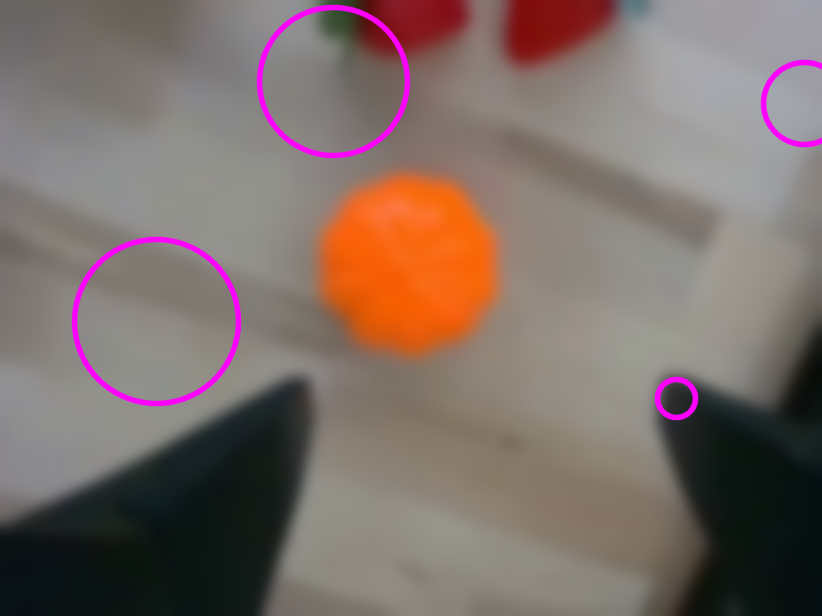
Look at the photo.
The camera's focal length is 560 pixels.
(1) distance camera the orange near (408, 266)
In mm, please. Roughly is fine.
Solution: 147
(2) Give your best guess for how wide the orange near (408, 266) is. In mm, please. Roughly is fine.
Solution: 48
